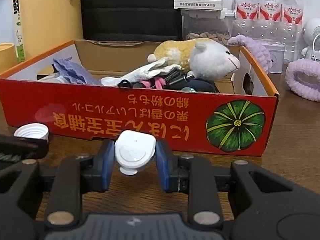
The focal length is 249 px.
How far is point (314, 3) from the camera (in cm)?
51.0
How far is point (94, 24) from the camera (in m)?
0.605
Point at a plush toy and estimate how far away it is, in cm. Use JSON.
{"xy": [201, 56], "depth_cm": 28.7}
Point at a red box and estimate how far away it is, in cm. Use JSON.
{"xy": [134, 116], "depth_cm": 25.0}
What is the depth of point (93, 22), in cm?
60.4
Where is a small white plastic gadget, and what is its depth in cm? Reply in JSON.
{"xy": [134, 151], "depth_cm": 14.5}
